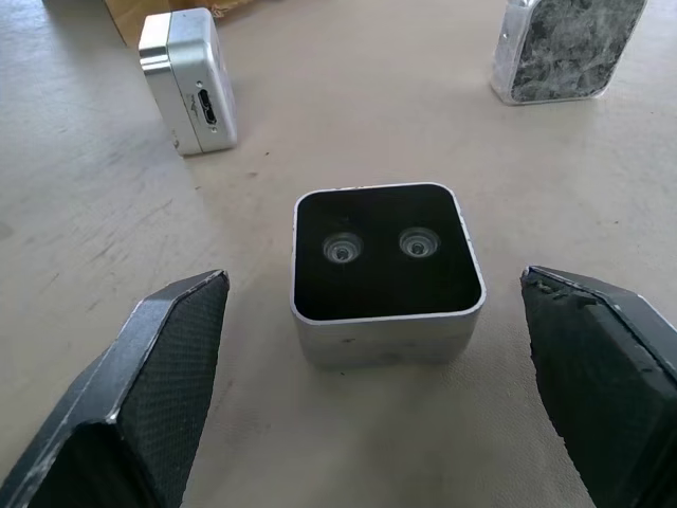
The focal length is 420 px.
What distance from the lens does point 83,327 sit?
0.118 m

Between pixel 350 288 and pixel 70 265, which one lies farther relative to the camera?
pixel 70 265

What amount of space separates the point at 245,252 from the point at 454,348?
0.229 ft

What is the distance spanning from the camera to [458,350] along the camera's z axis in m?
0.099

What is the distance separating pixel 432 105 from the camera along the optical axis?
0.185 m

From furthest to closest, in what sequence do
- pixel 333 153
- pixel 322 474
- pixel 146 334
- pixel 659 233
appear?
pixel 333 153 > pixel 659 233 > pixel 322 474 > pixel 146 334

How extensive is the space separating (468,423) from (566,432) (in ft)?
0.072

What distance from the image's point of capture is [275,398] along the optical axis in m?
0.100

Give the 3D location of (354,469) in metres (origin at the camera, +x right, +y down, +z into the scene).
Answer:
(0.005, 0.046, 0.088)

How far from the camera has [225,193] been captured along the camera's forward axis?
0.154 m

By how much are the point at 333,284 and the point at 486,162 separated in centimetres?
9.2

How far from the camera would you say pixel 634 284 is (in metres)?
0.115

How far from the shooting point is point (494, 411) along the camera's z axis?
0.095 metres

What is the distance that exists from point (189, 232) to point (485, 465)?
110 millimetres

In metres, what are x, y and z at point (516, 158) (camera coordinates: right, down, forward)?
(0.069, -0.035, 0.155)

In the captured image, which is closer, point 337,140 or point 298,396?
point 298,396

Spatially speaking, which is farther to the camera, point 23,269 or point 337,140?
point 337,140

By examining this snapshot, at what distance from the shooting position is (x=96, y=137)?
18.7 cm

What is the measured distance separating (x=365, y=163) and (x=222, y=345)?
0.087 m

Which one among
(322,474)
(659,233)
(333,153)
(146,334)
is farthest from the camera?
(333,153)

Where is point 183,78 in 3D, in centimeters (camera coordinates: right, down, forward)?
(-5.0, -5.9, 14.1)

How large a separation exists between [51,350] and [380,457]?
92mm

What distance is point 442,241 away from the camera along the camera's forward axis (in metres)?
0.103
